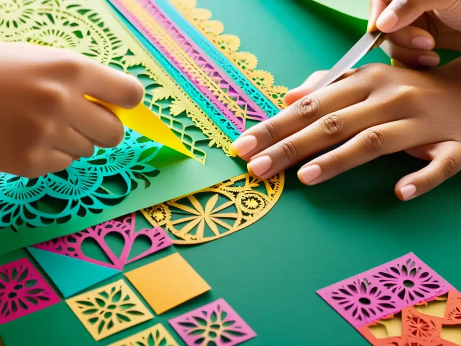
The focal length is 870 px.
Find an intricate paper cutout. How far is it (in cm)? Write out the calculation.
Position in the image: (217, 208)
Endpoints: (152, 224), (282, 189)
Apparent size = √((282 - 152)² + (224 - 189)²) = 135 px
True size ≈ 9.1 cm
Depth = focal length · true size / apparent size = 870 · 9.1 / 135 = 58.6 cm
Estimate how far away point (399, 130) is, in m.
0.637
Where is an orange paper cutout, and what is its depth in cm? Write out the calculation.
Position in the image: (109, 310)
Endpoints: (72, 310), (147, 309)
Apparent size = √((147 - 72)² + (310 - 309)²) = 75 px
True size ≈ 4.5 cm
Depth = focal length · true size / apparent size = 870 · 4.5 / 75 = 52.2 cm
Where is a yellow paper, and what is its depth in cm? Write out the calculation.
Position in the image: (146, 125)
Endpoints: (85, 95), (194, 157)
Apparent size = √((194 - 85)² + (157 - 95)²) = 125 px
True size ≈ 8.7 cm
Depth = focal length · true size / apparent size = 870 · 8.7 / 125 = 60.6 cm
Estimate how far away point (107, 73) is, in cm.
55.8
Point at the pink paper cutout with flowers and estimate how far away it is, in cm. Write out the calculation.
Position in the image: (99, 237)
Endpoints: (35, 247), (168, 237)
Apparent size = √((168 - 35)² + (247 - 237)²) = 133 px
True size ≈ 8.5 cm
Depth = focal length · true size / apparent size = 870 · 8.5 / 133 = 55.6 cm
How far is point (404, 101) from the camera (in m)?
0.650
